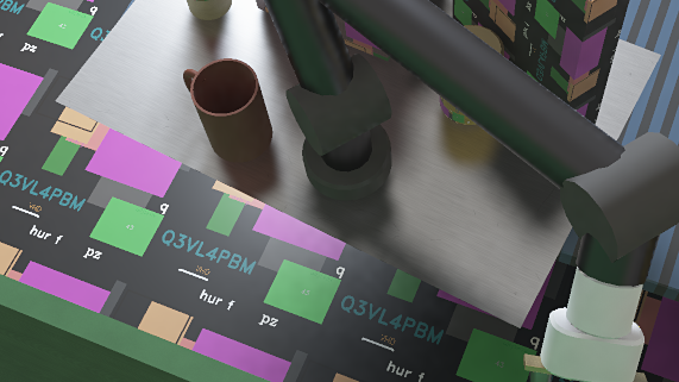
Query: Which of the spot at pixel (508, 117) and the spot at pixel (164, 137) is at the front, depth-wise?
A. the spot at pixel (508, 117)
B. the spot at pixel (164, 137)
Result: A
Query: Range to the mug @ (227, 95)?
A. 1.20 m
B. 0.66 m
Result: A
Query: Report the depth difference of the spot at pixel (340, 249) with respect to the spot at pixel (618, 69).
A. 0.33 m
B. 0.65 m
Result: B
Query: For this image, determine the depth of the spot at pixel (230, 4).
A. 0.29 m
B. 0.62 m
C. 1.31 m
D. 0.14 m
Result: C
Query: 0.7 m: is the spot at pixel (201, 98) farther than that from the camera?
A. No
B. Yes
Result: B
Query: I'd like to know the distance between the spot at pixel (164, 137) and the spot at pixel (230, 4).
A. 0.52 m
B. 0.33 m
C. 0.21 m
Result: C
Query: Let me check the distance from the mug @ (227, 95) to the spot at pixel (665, 179).
A. 0.58 m
B. 0.30 m
C. 1.15 m
D. 2.25 m
Result: A
